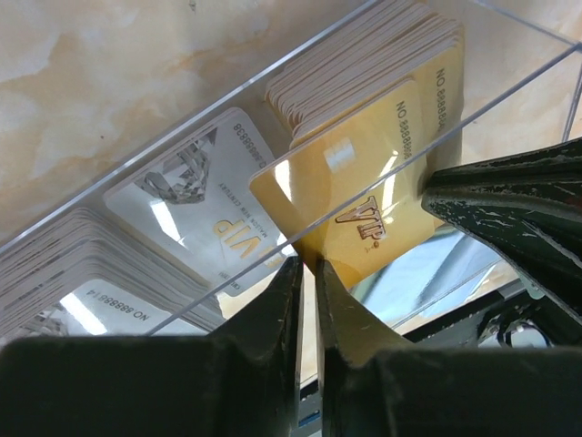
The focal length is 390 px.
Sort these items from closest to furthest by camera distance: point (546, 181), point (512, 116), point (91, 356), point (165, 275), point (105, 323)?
point (91, 356), point (546, 181), point (105, 323), point (165, 275), point (512, 116)

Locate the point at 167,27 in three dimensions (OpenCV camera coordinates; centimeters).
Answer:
(-3.3, -5.2, 10.7)

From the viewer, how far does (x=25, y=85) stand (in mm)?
103

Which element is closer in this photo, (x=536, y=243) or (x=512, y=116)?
(x=536, y=243)

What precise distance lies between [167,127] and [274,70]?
3.9 cm

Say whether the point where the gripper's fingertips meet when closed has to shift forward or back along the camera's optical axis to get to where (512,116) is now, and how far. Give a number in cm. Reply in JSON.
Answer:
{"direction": "forward", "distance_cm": 5.2}

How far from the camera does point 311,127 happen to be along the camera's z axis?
0.106 m

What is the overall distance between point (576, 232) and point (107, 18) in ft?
0.443

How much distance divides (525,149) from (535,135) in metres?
0.011

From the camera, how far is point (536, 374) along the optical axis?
0.031 meters

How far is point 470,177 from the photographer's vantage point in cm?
12.6

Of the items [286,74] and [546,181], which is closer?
[546,181]

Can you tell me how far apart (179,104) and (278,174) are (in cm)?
4.1

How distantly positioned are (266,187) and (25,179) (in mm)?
74

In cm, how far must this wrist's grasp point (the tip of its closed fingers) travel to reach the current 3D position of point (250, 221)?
3.1

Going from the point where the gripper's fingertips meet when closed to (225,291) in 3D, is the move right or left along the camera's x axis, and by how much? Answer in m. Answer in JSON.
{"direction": "left", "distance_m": 0.037}

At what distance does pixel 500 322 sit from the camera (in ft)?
1.496

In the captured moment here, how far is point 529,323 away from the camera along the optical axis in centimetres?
46.6

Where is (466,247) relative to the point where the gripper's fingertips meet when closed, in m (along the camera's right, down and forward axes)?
(0.116, 0.001, 0.120)

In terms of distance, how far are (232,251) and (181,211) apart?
0.035 metres

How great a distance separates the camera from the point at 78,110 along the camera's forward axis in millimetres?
113

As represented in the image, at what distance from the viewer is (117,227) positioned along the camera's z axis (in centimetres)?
13.3

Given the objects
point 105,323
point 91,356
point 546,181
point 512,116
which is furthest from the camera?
point 512,116

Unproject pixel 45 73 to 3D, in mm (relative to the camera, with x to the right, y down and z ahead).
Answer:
(-63, -37, 103)

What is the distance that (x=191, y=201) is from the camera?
14.1cm

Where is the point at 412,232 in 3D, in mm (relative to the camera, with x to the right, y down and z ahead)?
(50, 6, 159)
